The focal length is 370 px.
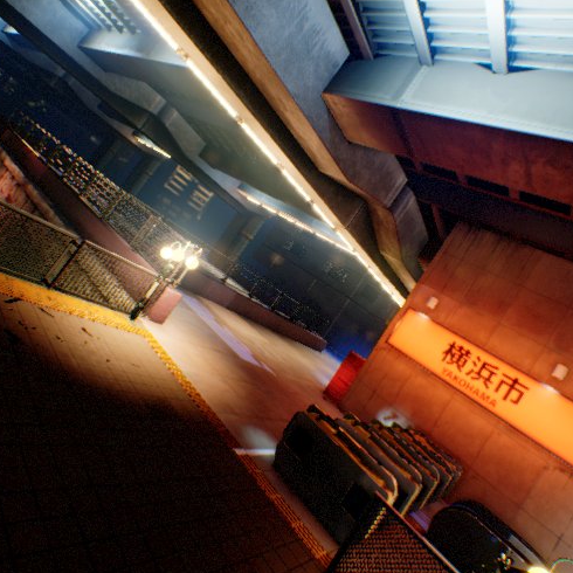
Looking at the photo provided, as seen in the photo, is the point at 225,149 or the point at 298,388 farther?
the point at 225,149

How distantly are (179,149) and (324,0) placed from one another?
82.4 ft

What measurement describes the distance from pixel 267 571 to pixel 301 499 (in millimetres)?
2010

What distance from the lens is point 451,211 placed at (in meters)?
15.1

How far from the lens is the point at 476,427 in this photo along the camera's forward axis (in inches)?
477

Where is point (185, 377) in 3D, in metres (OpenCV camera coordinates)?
(-2.06, 1.83, 7.94)

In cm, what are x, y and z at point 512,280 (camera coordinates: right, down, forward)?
(804, -25, 1294)

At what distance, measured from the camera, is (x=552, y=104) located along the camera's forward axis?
6.57 metres

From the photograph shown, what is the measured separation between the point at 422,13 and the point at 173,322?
9869mm

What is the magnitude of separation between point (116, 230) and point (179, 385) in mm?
7051

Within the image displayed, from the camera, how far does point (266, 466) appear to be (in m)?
6.68

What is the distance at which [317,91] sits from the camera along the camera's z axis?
9.84m

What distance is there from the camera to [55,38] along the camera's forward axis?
888 inches

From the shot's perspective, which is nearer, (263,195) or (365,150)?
(365,150)

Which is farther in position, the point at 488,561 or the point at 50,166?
the point at 50,166

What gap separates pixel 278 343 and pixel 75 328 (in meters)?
13.5

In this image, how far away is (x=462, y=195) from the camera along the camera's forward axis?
15.0 meters

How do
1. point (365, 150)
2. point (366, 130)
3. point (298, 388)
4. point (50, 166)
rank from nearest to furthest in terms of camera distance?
point (366, 130), point (365, 150), point (298, 388), point (50, 166)

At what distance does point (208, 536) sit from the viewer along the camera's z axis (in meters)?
4.37

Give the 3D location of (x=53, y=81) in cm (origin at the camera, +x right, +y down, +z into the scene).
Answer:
(-2838, -2513, 4521)

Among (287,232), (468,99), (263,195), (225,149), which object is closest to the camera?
(468,99)

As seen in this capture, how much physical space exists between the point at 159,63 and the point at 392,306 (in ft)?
107

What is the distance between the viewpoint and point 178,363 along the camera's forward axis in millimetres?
8424
